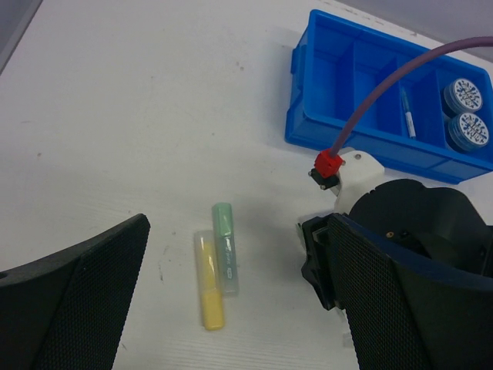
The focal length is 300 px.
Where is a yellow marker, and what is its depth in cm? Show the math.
Location: (208, 284)
Opposite edges: (201, 231), (215, 330)
Apparent size = sqrt((215 - 201)^2 + (330 - 231)^2) = 100 px
Real size ≈ 11.7 cm
Distance = focal length * real size / apparent size = 300 * 11.7 / 100 = 35.1 cm
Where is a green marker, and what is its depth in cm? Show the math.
Location: (225, 248)
Opposite edges: (221, 202), (228, 295)
Apparent size = sqrt((228 - 221)^2 + (295 - 202)^2) = 93 px
Real size ≈ 11.7 cm
Distance = focal length * real size / apparent size = 300 * 11.7 / 93 = 37.7 cm
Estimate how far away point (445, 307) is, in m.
0.063
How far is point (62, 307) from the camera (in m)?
0.083
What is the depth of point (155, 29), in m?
0.469
